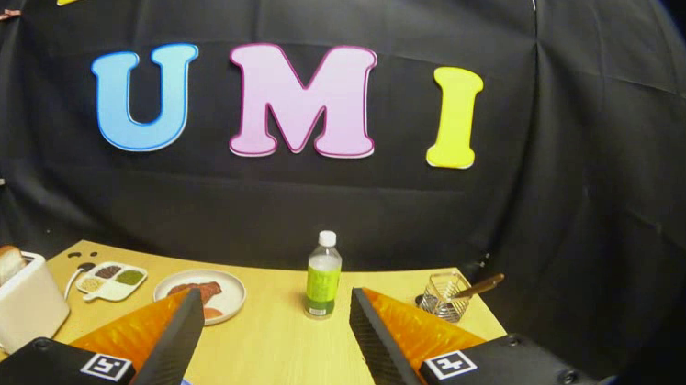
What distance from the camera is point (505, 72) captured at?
2.609 ft

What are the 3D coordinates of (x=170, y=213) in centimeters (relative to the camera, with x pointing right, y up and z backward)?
(-46.7, -7.2, -72.7)

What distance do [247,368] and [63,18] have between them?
124.5 centimetres

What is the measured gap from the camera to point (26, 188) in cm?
60.5

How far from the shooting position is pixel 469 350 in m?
0.080

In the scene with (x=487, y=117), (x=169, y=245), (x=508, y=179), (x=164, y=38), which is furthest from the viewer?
(x=508, y=179)

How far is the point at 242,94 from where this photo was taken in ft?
2.198

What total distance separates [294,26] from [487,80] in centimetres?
59.2

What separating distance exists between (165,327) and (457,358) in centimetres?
10.7

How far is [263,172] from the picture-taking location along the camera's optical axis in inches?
28.77

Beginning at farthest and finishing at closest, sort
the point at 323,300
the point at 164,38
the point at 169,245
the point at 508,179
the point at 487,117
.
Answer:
the point at 508,179, the point at 487,117, the point at 169,245, the point at 164,38, the point at 323,300

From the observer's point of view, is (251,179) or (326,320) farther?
(251,179)

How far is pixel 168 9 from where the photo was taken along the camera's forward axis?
0.570 m

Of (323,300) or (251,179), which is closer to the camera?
(323,300)

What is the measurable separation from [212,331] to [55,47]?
3.538 ft

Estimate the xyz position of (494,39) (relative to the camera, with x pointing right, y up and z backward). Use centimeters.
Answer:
(52.1, 53.5, -76.0)

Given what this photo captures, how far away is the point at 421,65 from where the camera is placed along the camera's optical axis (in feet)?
2.413

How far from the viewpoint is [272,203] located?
0.755 meters

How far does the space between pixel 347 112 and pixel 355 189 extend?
22.6cm

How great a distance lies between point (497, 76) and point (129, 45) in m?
1.099

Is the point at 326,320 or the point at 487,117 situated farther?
the point at 487,117

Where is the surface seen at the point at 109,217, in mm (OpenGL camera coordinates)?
(-696, -102, -711)

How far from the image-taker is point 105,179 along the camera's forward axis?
67.4cm
